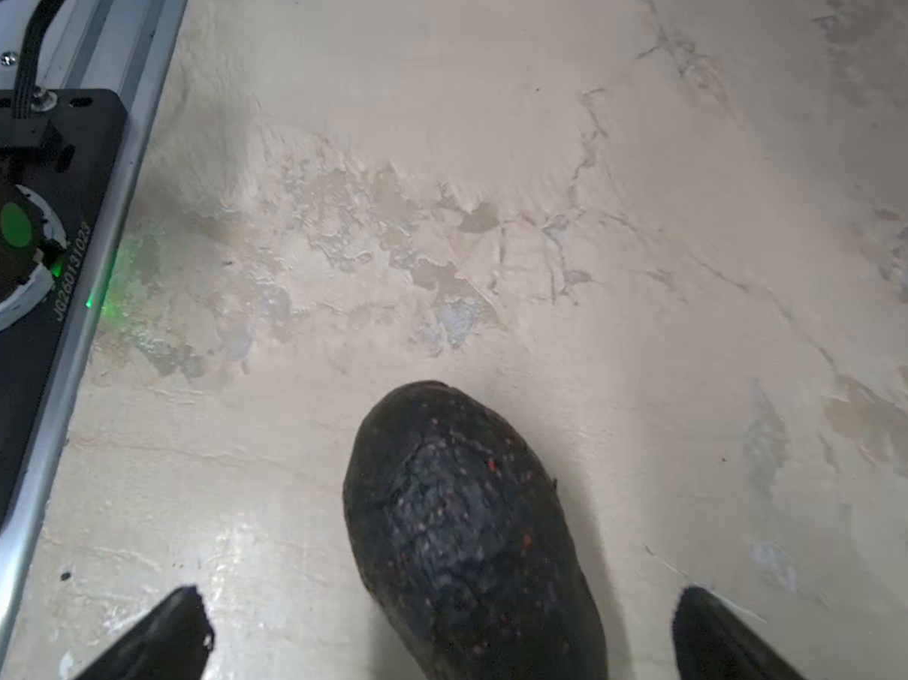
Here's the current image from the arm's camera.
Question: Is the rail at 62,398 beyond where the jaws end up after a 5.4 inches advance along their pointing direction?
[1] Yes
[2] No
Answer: 2

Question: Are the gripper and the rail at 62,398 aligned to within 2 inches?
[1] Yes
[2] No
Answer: 2

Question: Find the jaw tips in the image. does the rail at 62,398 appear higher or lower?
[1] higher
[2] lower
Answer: 1

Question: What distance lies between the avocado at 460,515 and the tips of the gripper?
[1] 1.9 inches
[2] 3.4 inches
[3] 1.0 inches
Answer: 3

